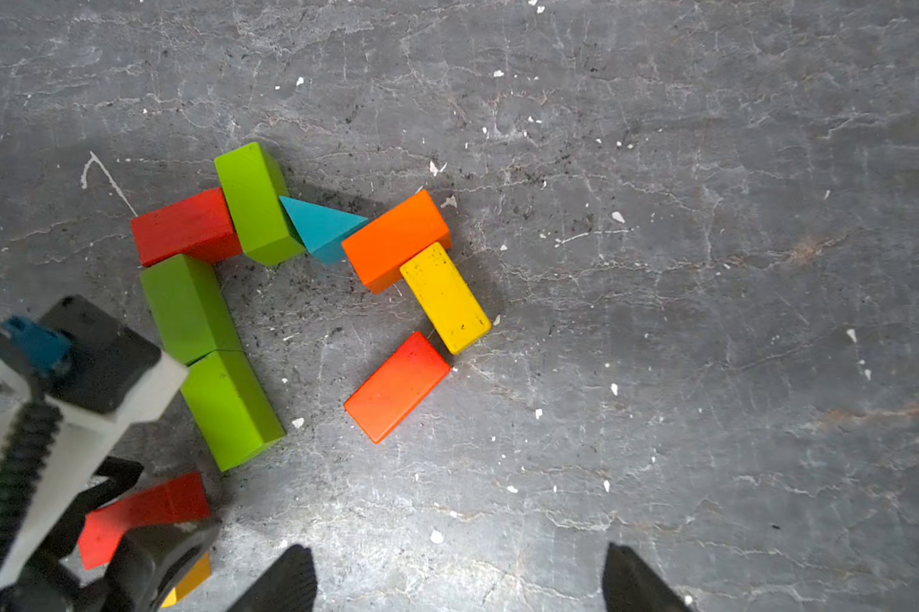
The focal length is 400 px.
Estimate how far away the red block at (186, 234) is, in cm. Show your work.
True size ≈ 5.9 cm
Opposite edges: (138, 251), (231, 219)
Size in pixels = sqrt((231 - 138)^2 + (251 - 219)^2) = 98 px
Distance from the camera = focal length * true size / size in pixels = 400 * 5.9 / 98 = 24.1 cm
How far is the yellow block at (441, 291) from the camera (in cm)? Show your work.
True size ≈ 5.8 cm
Opposite edges: (418, 254), (473, 341)
Size in pixels = sqrt((473 - 418)^2 + (341 - 254)^2) = 103 px
Distance from the camera = focal length * true size / size in pixels = 400 * 5.8 / 103 = 22.5 cm
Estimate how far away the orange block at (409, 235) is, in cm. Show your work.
True size ≈ 5.9 cm
Opposite edges: (355, 269), (441, 216)
Size in pixels = sqrt((441 - 355)^2 + (269 - 216)^2) = 101 px
Distance from the camera = focal length * true size / size in pixels = 400 * 5.9 / 101 = 23.4 cm
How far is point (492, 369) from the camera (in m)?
0.258
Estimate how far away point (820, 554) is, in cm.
24.4
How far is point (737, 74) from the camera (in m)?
0.267
